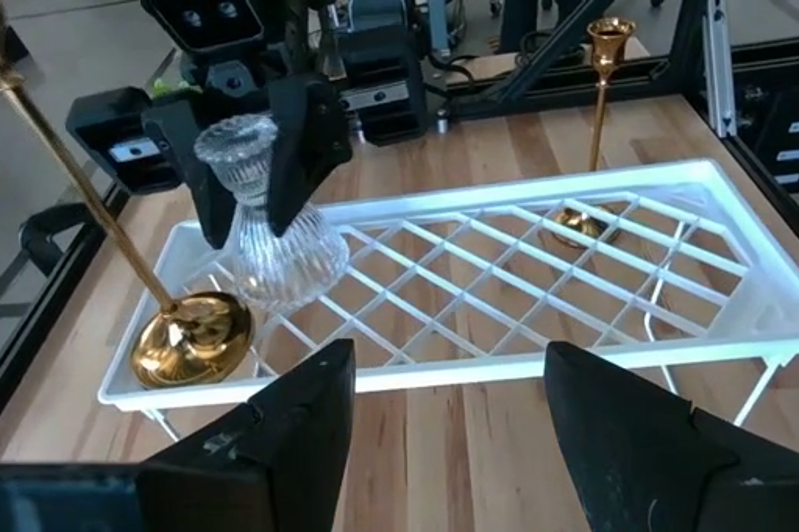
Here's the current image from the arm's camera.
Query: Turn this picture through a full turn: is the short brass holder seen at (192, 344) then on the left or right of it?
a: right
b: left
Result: b
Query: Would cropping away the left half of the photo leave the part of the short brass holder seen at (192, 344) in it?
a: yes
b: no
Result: b
